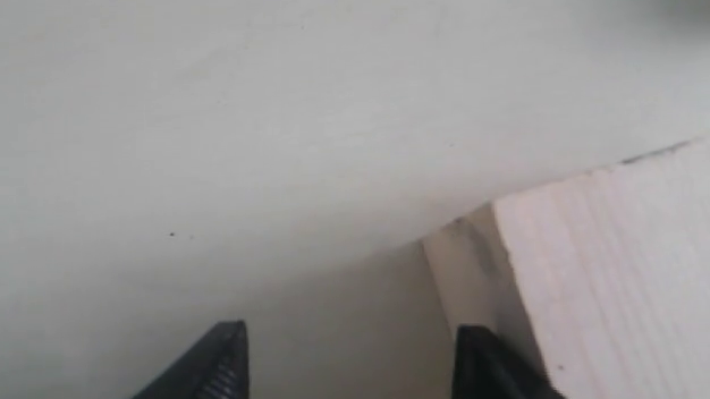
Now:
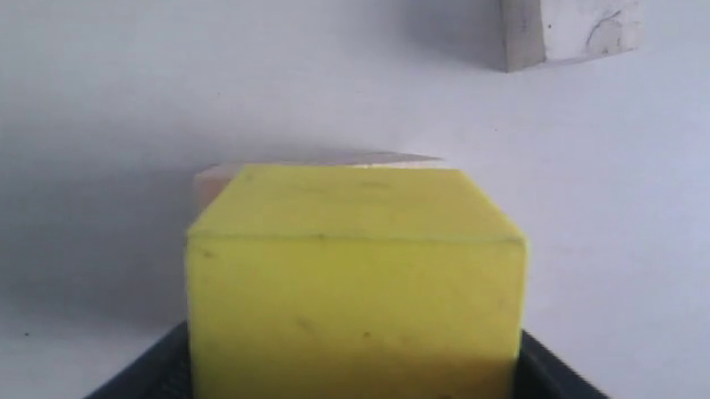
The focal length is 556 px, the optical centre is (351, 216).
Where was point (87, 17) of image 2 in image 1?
[265, 83]
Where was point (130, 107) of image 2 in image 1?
[338, 177]
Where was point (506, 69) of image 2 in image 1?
out of view
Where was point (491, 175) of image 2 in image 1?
out of view
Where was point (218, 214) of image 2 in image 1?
moved
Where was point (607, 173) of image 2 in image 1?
out of view
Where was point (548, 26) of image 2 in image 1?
out of view
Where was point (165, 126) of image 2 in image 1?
[385, 190]
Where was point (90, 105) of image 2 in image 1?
[288, 189]
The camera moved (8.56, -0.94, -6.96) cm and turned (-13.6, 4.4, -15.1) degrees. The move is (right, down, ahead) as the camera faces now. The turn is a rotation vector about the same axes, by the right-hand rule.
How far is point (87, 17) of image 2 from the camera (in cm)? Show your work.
Same point in image 1: (265, 83)
Lens distortion: small
Corrected for the turn = (265, 83) rotated by (13.6, -4.4, 15.1) degrees = (271, -96)
Shift in x = 271 − 87 = 184 px
Pixels from centre = 271 − 351 = -80 px
Depth = (focal length × move right − pixels from centre × move ahead) ÷ shift = (556 × 8.56 − (-80) × (-6.96)) ÷ 184 = (4759.36 − 556.8) ÷ 184 = 4202.56 ÷ 184 = 22.8 cm
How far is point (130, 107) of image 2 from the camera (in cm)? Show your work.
Same point in image 1: (338, 177)
Lens distortion: small
Corrected for the turn = (338, 177) rotated by (13.6, -4.4, 15.1) degrees = (323, 33)
Shift in x = 323 − 130 = 193 px
Pixels from centre = 323 − 351 = -28 px
Depth = (focal length × move right − pixels from centre × move ahead) ÷ shift = (556 × 8.56 − (-28) × (-6.96)) ÷ 193 = (4759.36 − 194.88) ÷ 193 = 4564.48 ÷ 193 = 23.7 cm
